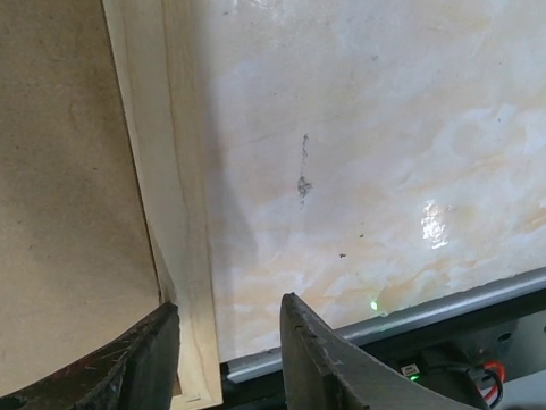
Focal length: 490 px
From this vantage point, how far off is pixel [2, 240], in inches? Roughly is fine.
5

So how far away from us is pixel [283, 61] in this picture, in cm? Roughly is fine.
12

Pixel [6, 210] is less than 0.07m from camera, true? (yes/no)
no

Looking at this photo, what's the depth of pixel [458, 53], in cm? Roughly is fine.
13

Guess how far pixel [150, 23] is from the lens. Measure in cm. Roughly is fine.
10

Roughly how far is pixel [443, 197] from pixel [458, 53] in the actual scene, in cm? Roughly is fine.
5

